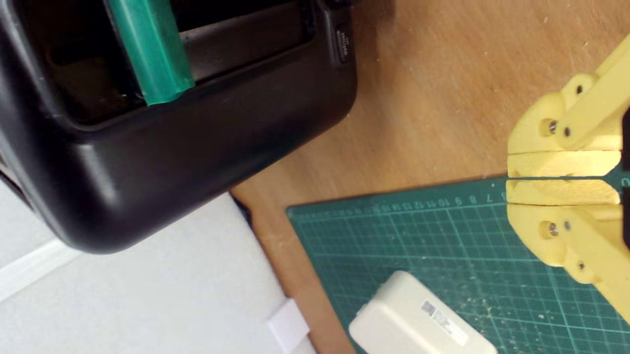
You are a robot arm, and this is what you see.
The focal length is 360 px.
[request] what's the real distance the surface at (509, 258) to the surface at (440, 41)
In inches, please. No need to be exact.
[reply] 8 in
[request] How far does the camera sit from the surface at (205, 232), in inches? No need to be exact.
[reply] 24 in
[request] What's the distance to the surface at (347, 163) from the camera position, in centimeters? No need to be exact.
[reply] 43 cm
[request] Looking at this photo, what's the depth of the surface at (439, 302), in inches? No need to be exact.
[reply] 17 in
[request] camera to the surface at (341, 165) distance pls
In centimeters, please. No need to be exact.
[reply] 44 cm
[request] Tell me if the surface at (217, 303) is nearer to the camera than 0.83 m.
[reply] Yes
